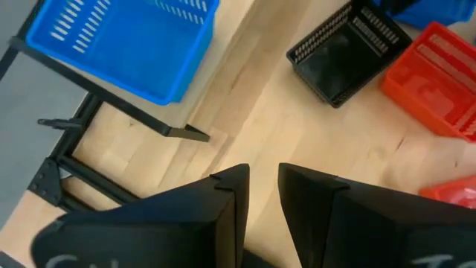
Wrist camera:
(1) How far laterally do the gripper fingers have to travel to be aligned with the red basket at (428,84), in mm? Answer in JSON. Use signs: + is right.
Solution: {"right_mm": 300}
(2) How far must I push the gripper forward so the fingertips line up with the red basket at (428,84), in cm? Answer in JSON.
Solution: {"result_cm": 30.3}
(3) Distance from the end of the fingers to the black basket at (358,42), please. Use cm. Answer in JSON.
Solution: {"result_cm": 39.5}
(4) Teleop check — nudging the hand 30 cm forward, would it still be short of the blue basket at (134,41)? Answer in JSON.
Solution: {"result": false}
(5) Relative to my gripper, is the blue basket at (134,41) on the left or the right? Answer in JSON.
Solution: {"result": "left"}
